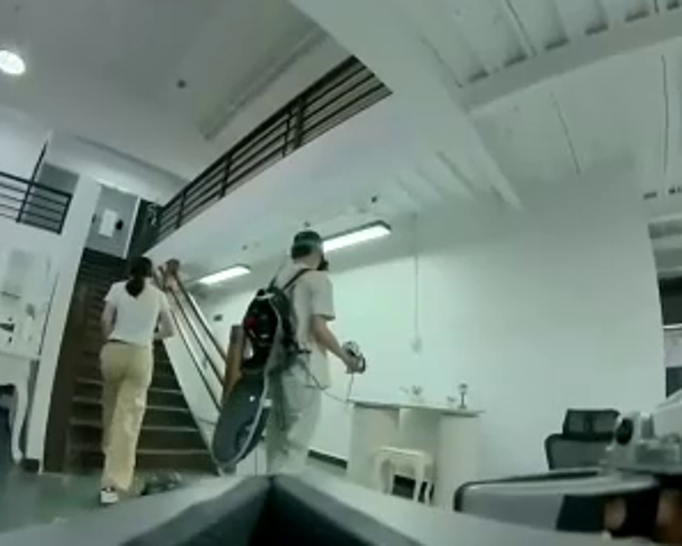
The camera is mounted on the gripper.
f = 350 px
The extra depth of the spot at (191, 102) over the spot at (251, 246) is 4.6 ft.
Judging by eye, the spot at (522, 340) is 8.6 ft from the camera.
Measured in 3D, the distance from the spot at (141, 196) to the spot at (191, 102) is 7.8 ft.
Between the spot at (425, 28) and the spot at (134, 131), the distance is 20.2 ft.
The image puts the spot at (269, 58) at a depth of 17.0 ft.
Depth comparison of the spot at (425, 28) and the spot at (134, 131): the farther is the spot at (134, 131).
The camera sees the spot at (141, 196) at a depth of 22.1 ft.
